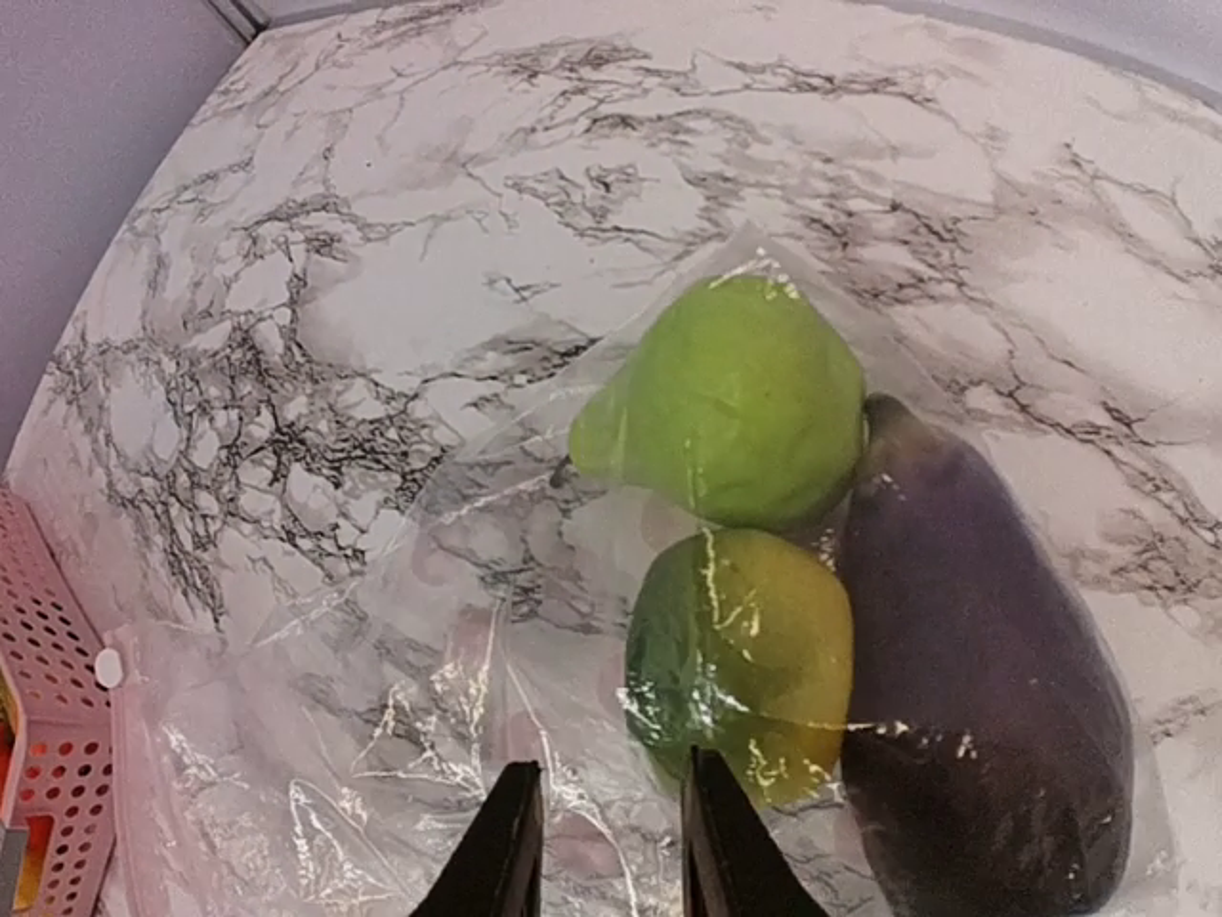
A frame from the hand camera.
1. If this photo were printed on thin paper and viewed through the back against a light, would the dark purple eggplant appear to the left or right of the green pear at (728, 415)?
left
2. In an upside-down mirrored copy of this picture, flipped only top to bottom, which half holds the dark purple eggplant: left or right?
right
